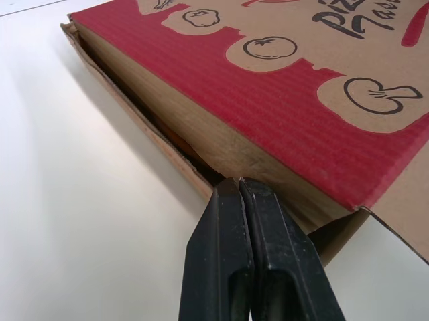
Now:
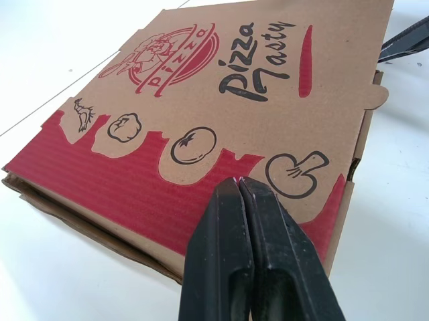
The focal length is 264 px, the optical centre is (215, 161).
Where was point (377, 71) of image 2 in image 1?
out of view
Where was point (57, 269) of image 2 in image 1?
[66, 141]
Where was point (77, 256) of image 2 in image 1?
[89, 136]
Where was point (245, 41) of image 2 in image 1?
out of view
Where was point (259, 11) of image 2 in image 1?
out of view
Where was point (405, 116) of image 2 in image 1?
out of view
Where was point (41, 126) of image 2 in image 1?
out of view
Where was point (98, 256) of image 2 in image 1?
[110, 142]
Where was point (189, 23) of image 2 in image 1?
out of view
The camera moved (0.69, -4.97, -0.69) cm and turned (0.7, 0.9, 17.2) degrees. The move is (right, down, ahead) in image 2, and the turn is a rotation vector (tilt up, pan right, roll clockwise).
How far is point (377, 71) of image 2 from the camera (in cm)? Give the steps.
In image 1: out of view, so can't triangulate
Depth ≈ 13.1 cm
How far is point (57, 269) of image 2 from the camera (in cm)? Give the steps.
In image 1: (66, 141)
Lens distortion: small
With the camera's turn undone = (66, 141) rotated by (-0.7, -0.9, -17.2) degrees = (62, 190)
Disparity in y = 190 − 269 = -79 px
Pixels from centre = 190 − 161 = 29 px
Depth = (focal length × move down − pixels from centre × move ahead) ÷ disparity = (264 × (-4.97) − 29 × (-0.69)) ÷ (-79) = (-1312.08 − (-20.01)) ÷ (-79) = -1292.07 ÷ (-79) = 16.4 cm
